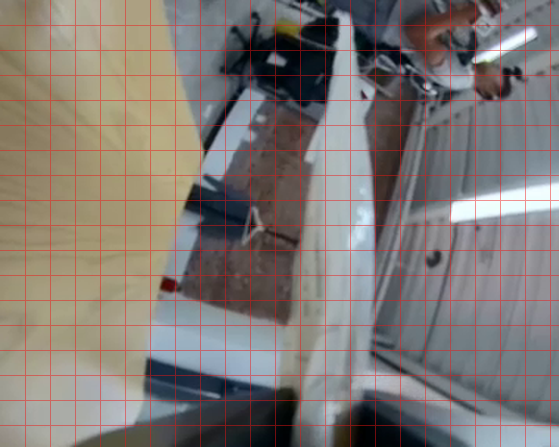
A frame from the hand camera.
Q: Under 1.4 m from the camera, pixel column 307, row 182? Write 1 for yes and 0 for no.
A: 0
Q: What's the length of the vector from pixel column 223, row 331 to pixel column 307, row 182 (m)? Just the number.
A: 2.05
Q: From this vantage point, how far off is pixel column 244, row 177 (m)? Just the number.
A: 2.72
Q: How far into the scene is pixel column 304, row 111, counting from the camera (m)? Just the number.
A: 2.93
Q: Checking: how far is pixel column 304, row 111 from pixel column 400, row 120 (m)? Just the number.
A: 1.77
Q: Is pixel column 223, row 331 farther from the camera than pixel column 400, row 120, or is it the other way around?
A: pixel column 400, row 120
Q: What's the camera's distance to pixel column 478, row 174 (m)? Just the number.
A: 2.09
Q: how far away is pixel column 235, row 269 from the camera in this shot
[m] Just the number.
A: 2.49
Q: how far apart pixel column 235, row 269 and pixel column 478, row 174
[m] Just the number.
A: 3.12
